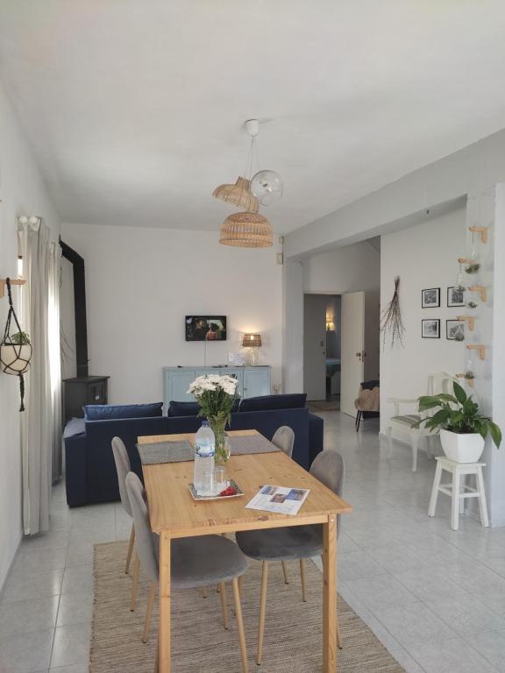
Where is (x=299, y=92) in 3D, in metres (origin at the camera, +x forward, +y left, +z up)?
(3.10, -0.30, 1.56)

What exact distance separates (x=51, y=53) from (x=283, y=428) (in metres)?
2.71

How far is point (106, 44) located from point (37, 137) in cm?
161

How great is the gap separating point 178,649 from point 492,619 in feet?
5.49

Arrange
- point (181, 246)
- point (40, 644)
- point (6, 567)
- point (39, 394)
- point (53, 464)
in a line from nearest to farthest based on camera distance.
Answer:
point (40, 644) < point (6, 567) < point (39, 394) < point (53, 464) < point (181, 246)

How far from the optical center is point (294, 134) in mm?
3803

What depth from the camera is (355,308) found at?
27.3ft

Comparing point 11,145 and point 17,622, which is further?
point 11,145

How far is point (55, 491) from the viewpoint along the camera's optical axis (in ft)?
15.4

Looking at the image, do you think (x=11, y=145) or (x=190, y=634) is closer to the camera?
(x=190, y=634)

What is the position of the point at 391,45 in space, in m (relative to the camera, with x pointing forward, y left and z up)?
(2.57, -0.73, 1.54)

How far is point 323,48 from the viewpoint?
8.54ft

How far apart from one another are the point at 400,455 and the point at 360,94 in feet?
14.0

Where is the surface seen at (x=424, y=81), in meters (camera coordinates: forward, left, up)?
(2.98, -1.05, 1.56)

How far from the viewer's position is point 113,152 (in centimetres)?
423

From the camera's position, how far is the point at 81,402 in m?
6.52

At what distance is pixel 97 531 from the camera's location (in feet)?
12.3

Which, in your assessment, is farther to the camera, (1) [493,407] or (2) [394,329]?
(2) [394,329]

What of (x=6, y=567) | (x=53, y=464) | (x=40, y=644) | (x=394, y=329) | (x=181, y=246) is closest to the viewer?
(x=40, y=644)

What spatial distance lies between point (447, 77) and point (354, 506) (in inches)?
132

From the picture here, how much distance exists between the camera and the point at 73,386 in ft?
21.4

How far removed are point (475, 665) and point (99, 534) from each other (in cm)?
263

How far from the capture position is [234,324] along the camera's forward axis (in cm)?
812
